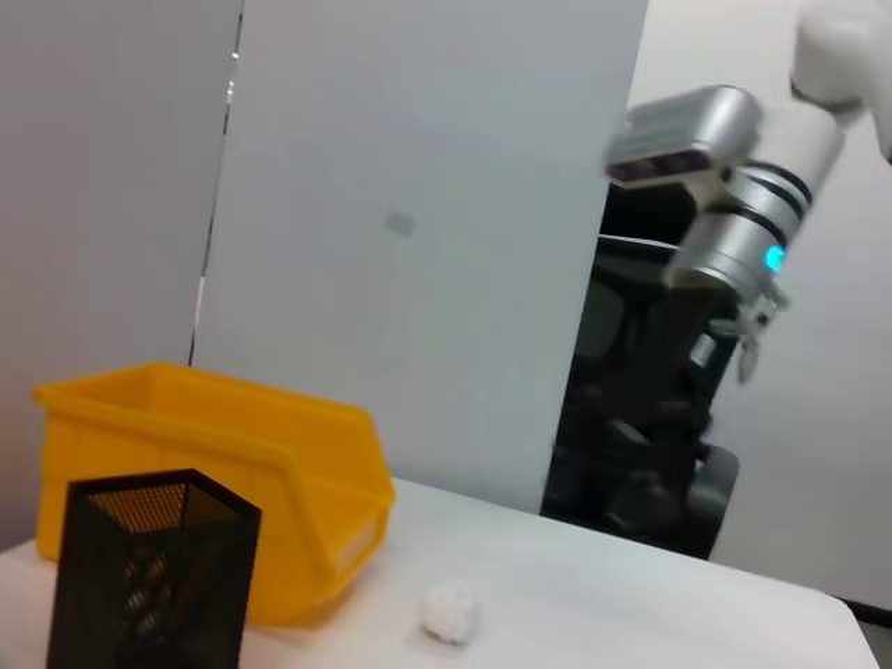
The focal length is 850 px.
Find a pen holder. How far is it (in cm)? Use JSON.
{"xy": [149, 570], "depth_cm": 39.4}
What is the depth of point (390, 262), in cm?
87.2
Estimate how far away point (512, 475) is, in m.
0.886
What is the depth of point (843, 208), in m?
2.151
